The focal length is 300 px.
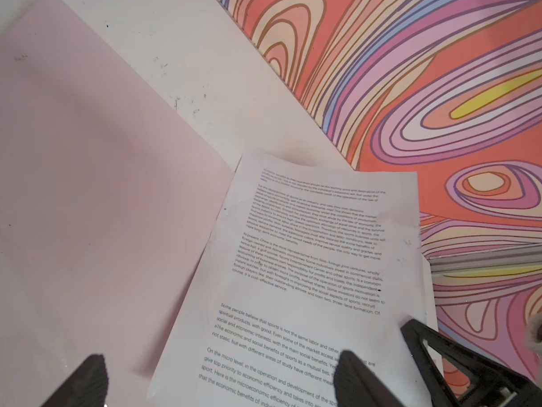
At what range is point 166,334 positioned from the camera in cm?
24.4

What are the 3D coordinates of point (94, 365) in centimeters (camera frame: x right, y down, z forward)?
(-5.1, 4.4, 7.9)

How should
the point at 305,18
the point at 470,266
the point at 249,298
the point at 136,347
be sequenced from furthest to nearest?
the point at 470,266, the point at 305,18, the point at 249,298, the point at 136,347

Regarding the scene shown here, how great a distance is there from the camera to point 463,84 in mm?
548

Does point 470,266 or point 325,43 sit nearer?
point 325,43

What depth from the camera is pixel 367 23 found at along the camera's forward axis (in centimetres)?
48.4

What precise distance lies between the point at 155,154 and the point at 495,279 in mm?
898

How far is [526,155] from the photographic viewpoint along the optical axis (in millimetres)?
642

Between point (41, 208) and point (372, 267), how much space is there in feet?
1.03

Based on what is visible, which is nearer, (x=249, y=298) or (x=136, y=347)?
(x=136, y=347)

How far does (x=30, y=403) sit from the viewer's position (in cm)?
16.2

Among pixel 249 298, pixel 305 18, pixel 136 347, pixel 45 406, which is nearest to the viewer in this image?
pixel 45 406

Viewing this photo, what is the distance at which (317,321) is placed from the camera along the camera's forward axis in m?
0.31

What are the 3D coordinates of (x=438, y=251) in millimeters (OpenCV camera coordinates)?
(436, 120, 905)

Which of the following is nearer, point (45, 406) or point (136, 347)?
point (45, 406)

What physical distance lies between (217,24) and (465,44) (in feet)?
1.20

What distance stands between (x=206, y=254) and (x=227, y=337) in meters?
0.08

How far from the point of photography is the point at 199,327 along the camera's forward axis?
0.885ft

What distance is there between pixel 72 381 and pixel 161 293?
18.6 cm

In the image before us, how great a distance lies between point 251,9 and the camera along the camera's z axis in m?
0.47

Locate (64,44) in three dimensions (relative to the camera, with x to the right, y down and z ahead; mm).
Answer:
(-179, -130, 232)

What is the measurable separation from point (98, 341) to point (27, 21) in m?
0.24

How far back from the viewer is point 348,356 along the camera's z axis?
9.6 cm
